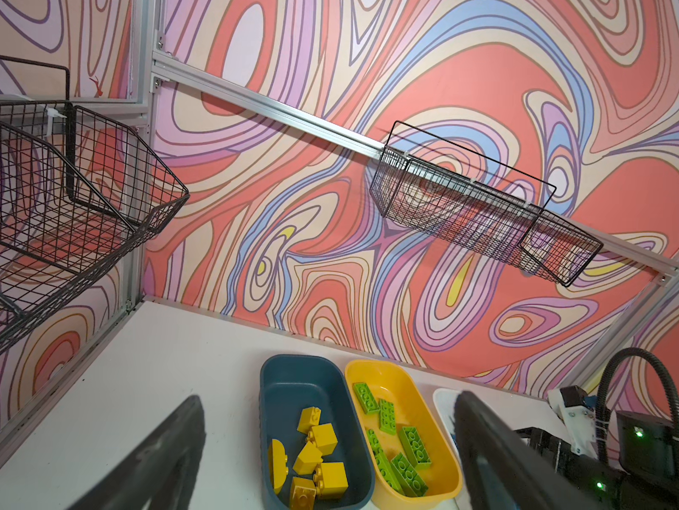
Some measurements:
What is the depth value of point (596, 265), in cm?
~73.5 cm
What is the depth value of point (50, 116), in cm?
~29.5 cm
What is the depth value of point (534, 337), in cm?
~81.1 cm
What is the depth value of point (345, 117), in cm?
~55.6 cm
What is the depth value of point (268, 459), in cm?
~43.0 cm
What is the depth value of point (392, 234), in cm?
~66.7 cm
